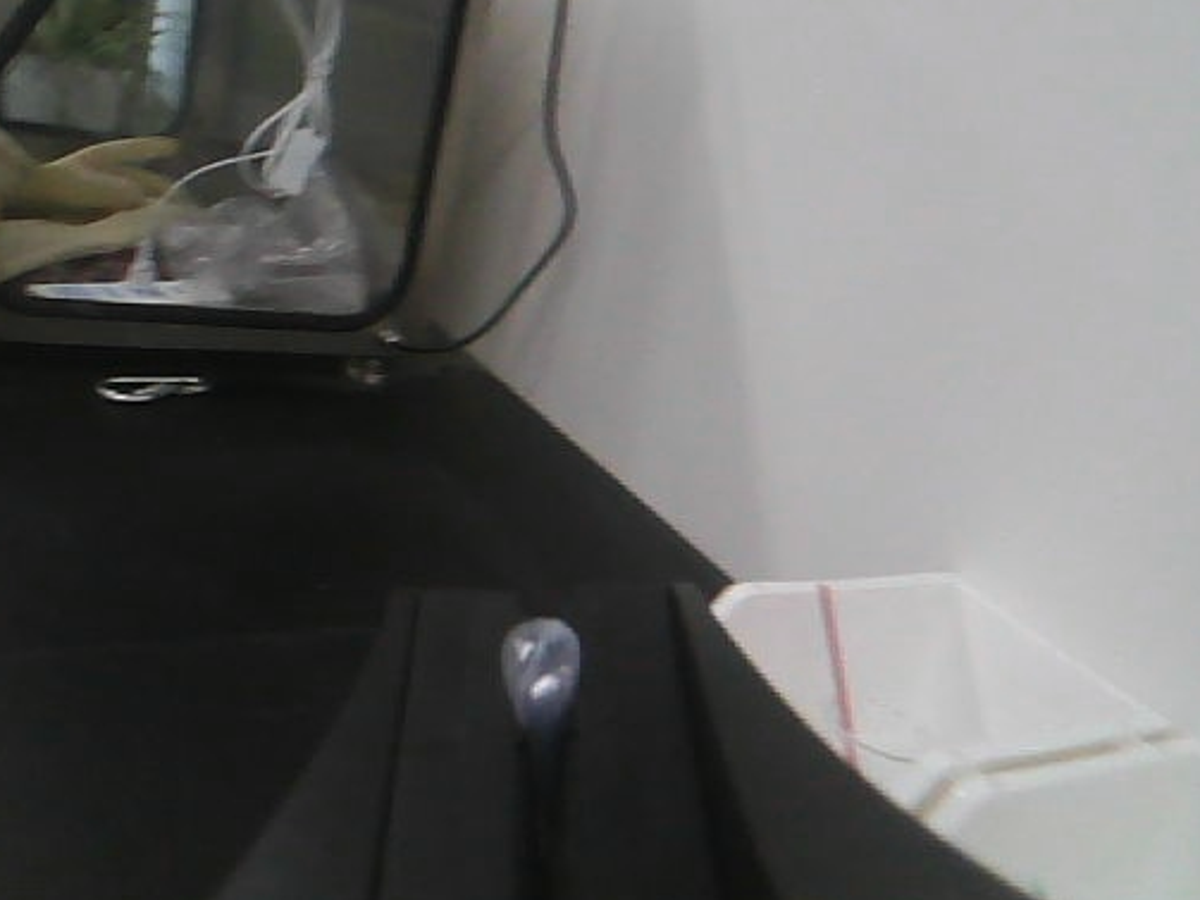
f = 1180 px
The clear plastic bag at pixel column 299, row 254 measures 14 centimetres across.
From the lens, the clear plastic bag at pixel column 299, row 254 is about 109 centimetres away.
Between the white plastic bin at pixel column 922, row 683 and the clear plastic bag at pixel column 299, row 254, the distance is 65 centimetres.
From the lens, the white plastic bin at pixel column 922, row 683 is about 72 centimetres away.
